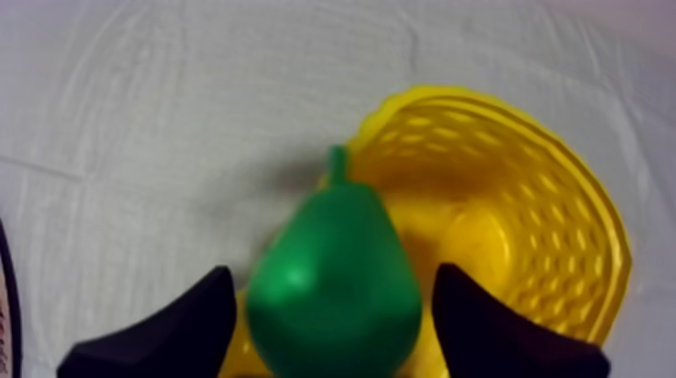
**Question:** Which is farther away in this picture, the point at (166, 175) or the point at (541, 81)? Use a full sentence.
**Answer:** Checking the point at (166, 175) against the point at (541, 81), the farther from the camera turns out to be the point at (541, 81).

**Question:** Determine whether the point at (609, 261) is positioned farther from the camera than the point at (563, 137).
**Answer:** no

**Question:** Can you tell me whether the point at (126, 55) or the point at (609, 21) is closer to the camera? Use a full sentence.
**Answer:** Of the point at (126, 55) and the point at (609, 21), nearest the camera position is the point at (126, 55).

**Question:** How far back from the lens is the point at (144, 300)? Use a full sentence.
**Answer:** Seen from the camera, the point at (144, 300) lies at a depth of 24.4 cm.

